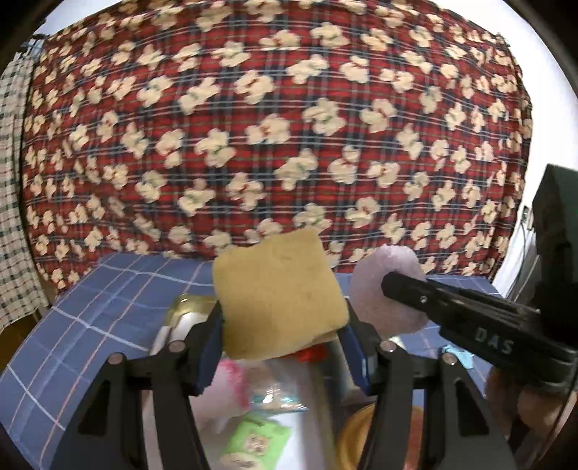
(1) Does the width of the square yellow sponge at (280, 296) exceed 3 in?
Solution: no
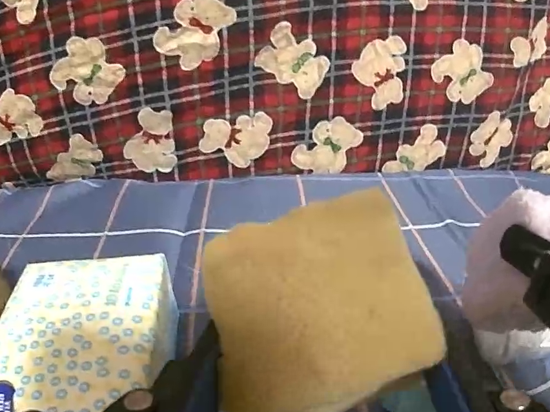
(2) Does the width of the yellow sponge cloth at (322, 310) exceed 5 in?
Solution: no
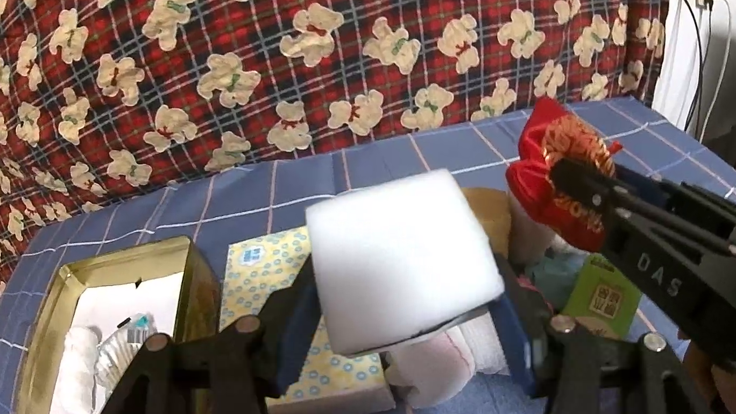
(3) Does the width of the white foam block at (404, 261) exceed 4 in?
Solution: no
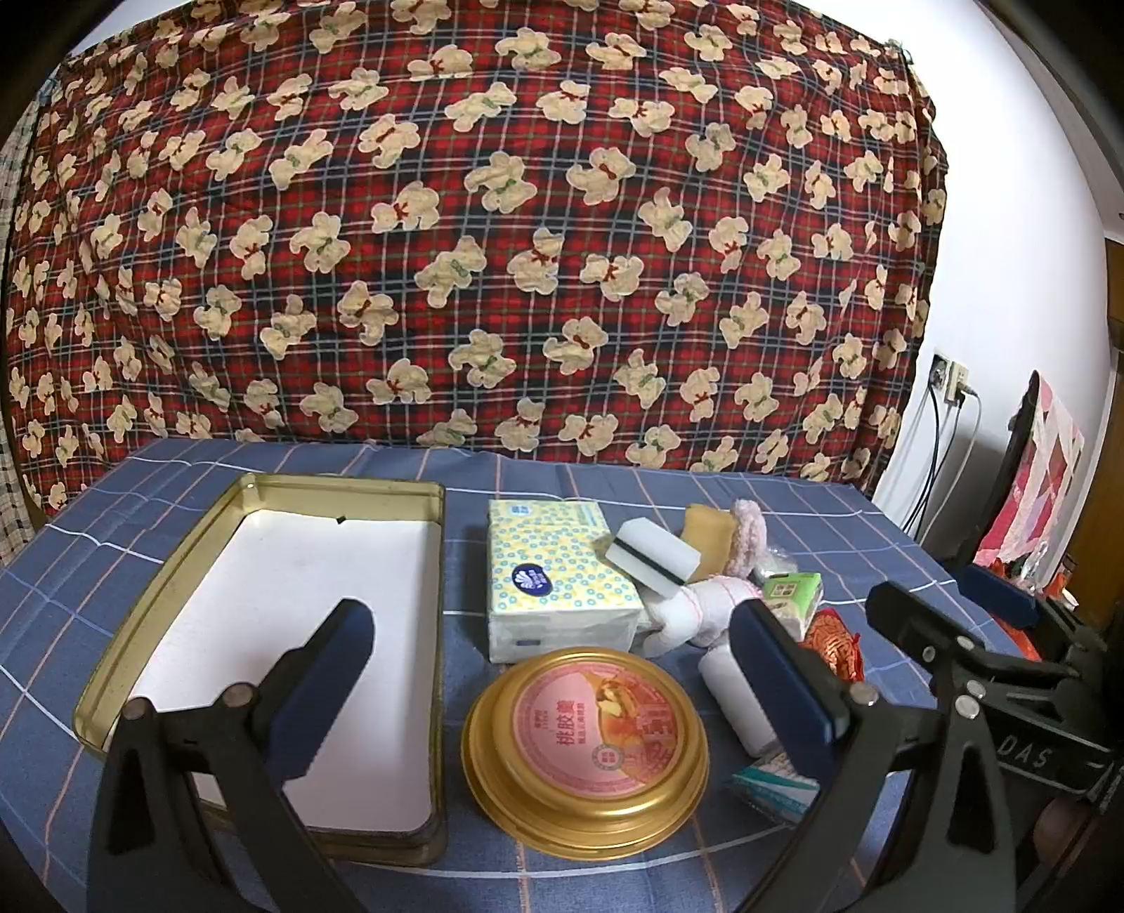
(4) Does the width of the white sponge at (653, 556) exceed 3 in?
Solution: no
